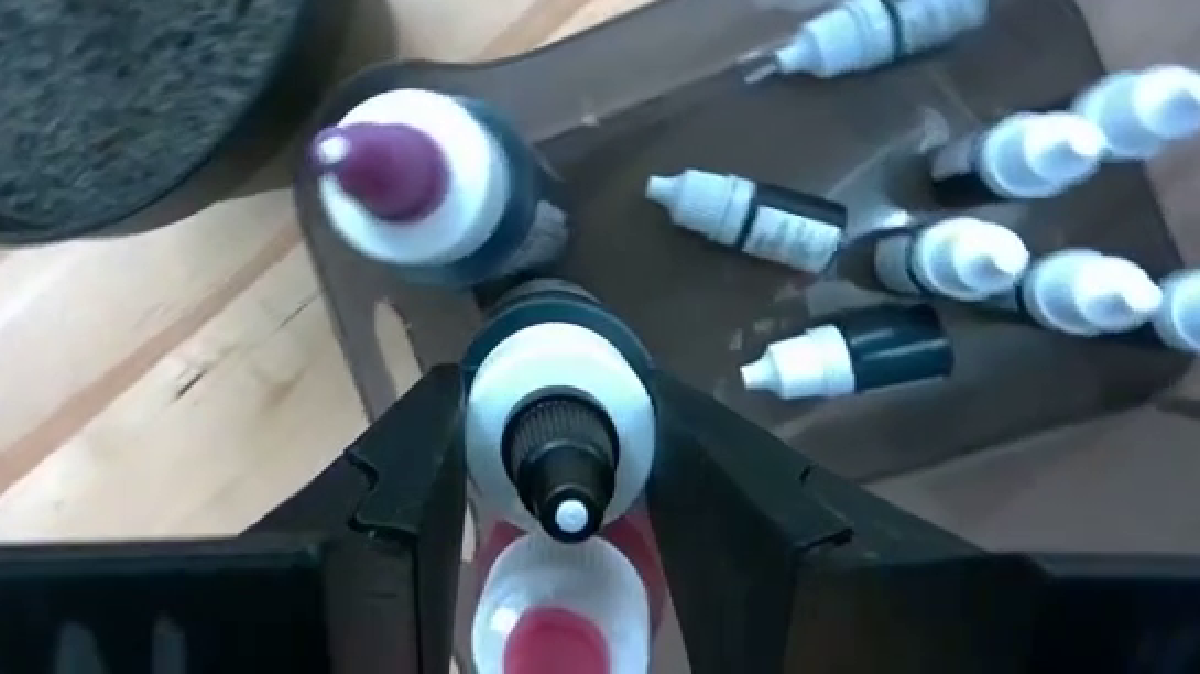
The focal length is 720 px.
How wide is the white-capped bottle at (x=958, y=258) from the gripper's point of view? Somewhere near 0.7 inches.
Looking at the picture, what's the actual width of the small bottle at (x=758, y=219)? Probably around 0.7 inches.
how long is the small bottle at (x=758, y=219) That's around 1.9 inches.
Estimate depth: the white-capped bottle at (x=958, y=258). It's about 6.1 inches away.
